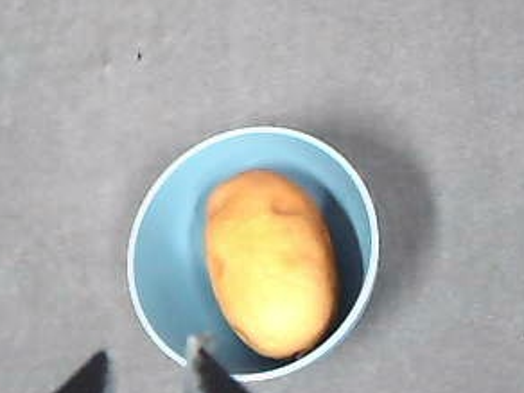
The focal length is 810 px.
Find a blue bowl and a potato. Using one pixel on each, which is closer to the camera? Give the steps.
Blue bowl: pixel (173, 270), depth ~ 41.1 cm
Potato: pixel (270, 262), depth ~ 35.5 cm
Comparison: 35.5 < 41.1
Closer to the camera: potato
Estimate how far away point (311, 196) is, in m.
0.39
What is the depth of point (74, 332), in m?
0.46
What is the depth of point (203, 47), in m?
0.48
